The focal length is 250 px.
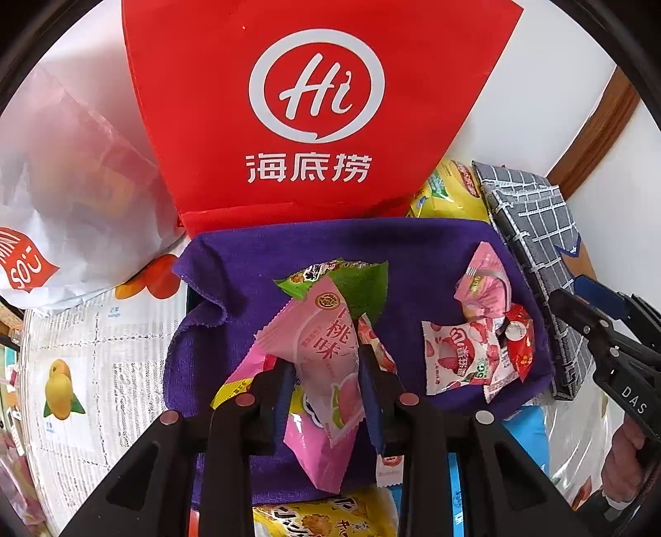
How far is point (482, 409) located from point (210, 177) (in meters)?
0.297

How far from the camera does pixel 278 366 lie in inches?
3.71

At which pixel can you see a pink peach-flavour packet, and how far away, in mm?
(326, 355), 100 mm

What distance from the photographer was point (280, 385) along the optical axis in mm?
83

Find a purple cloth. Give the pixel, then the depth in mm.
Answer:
(405, 256), 248 mm

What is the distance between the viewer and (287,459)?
0.139m

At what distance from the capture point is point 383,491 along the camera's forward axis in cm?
11.4

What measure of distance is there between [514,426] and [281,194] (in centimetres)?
26.4

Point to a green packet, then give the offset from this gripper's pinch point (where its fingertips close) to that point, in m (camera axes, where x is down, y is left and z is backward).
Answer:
(355, 284), offset (-0.036, -0.019, -0.038)

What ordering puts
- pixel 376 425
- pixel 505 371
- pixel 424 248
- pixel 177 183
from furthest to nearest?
pixel 424 248 → pixel 505 371 → pixel 177 183 → pixel 376 425

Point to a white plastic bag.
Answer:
(70, 186)

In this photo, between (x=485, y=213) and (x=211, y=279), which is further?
(x=485, y=213)

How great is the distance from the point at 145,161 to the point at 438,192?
308 mm

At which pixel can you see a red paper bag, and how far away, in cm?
[318, 103], 12.7 cm

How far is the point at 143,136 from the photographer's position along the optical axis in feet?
0.553

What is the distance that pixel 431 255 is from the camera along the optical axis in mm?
253

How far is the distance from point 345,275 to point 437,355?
0.366ft

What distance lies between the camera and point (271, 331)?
9.8 centimetres

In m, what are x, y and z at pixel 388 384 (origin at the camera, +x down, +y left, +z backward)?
(0.034, -0.022, -0.082)

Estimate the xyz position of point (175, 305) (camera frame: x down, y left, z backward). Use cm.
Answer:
(1.6, 13.5, -19.9)

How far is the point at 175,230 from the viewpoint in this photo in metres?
0.223

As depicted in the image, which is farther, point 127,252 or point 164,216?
point 164,216
